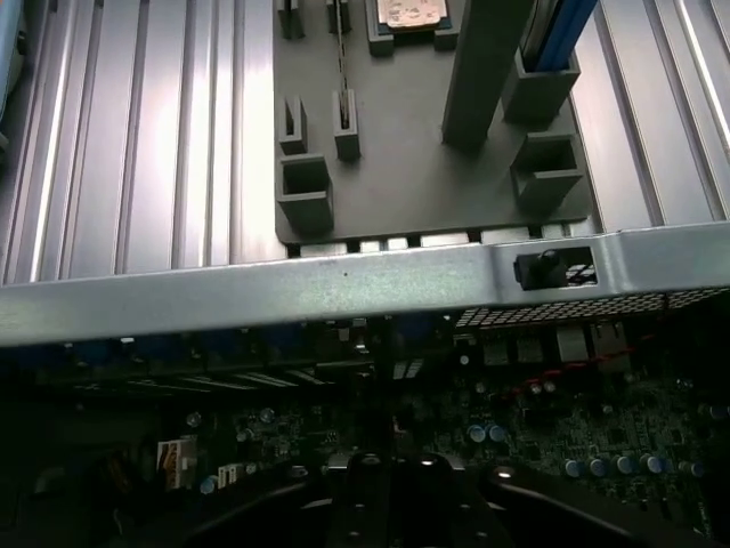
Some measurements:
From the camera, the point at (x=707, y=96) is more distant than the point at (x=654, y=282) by 0.209 meters.
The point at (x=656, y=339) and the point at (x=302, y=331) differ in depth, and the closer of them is the point at (x=302, y=331).
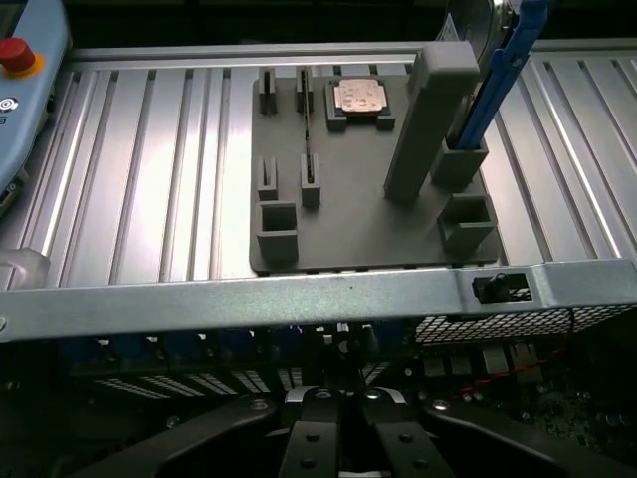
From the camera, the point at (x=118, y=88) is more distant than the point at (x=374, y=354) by 0.242 meters.
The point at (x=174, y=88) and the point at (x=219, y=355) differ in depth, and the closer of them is the point at (x=219, y=355).
